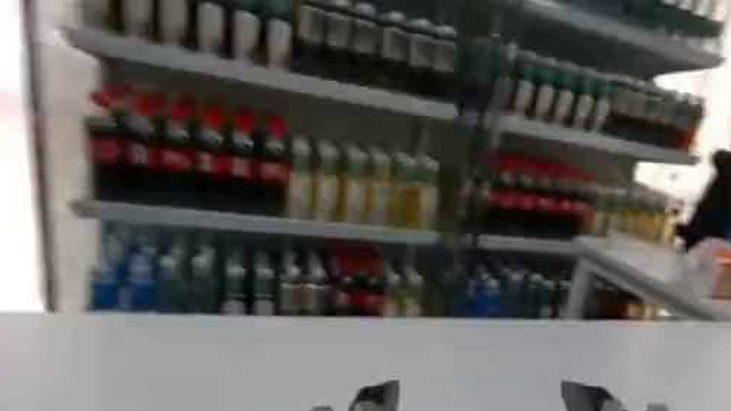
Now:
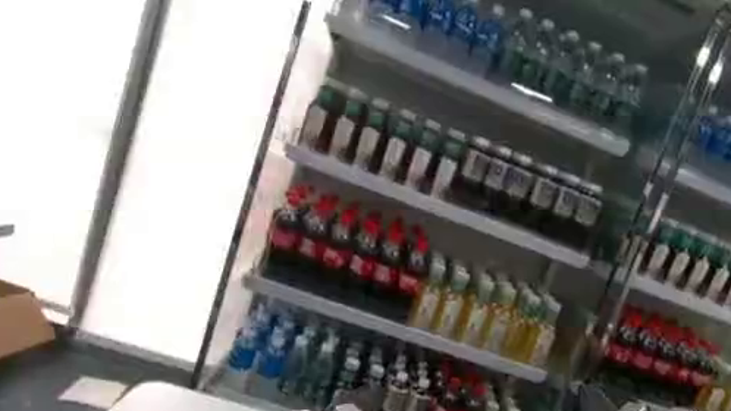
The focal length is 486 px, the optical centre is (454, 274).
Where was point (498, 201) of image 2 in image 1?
[348, 62]
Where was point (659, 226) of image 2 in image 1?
[518, 62]
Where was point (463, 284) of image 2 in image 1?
[333, 161]
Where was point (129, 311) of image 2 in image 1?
out of view
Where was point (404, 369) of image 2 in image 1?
[293, 264]
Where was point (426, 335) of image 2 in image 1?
[306, 223]
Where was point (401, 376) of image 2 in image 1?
[292, 272]
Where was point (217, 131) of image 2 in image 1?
out of view
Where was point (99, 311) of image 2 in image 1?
out of view
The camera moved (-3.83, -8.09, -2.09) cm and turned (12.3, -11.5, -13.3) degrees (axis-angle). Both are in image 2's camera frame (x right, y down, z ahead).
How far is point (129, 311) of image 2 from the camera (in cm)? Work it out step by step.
Match in image 1: out of view, so can't triangulate
Depth ≈ 186.2 cm
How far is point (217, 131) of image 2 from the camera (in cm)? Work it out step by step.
Match in image 1: out of view, so can't triangulate
Depth ≈ 177.9 cm
